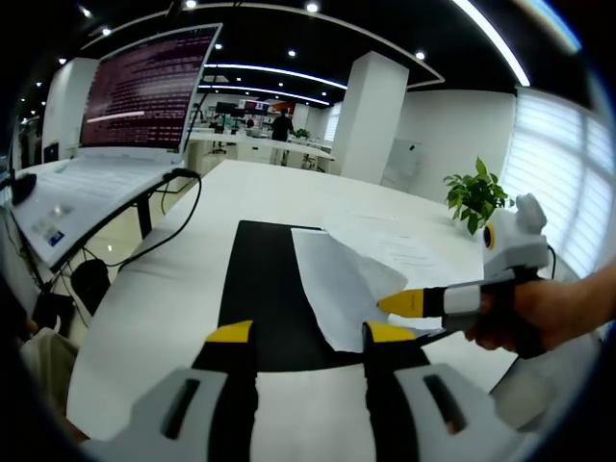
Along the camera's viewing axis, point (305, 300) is 0.259 m out.
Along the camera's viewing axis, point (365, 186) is 1.089 m out.
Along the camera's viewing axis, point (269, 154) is 2.207 m out.
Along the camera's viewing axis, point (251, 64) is 3.483 m out.
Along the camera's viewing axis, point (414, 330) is 0.227 m out.
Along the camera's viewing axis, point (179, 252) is 0.275 m out.
